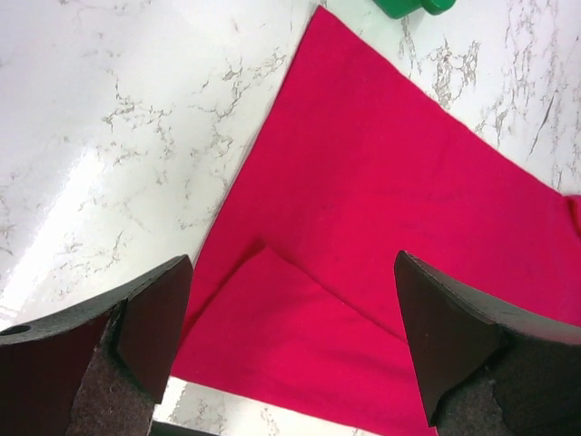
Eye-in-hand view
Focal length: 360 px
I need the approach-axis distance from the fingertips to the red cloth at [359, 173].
The forward offset of the red cloth from the gripper's fingertips along the approach axis is 17.5cm.
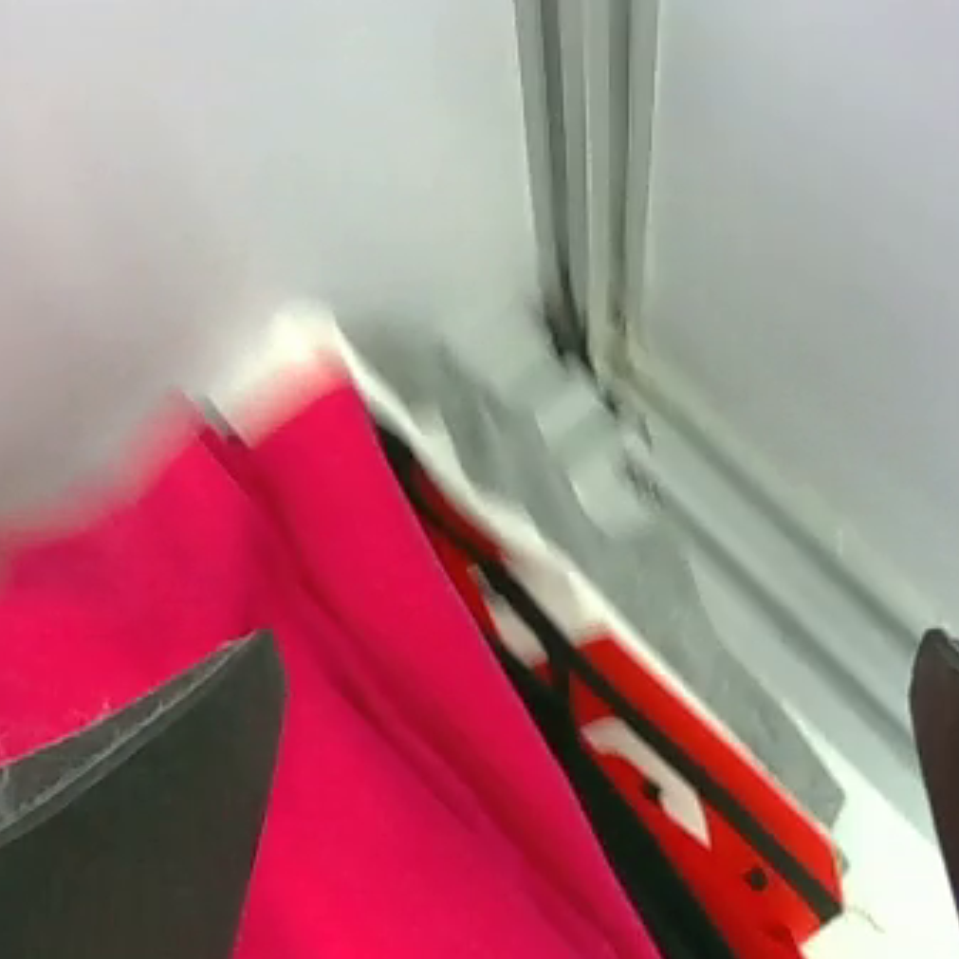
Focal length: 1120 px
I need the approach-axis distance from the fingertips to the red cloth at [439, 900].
The forward offset of the red cloth at [439, 900] from the gripper's fingertips along the approach axis is 1.9cm.
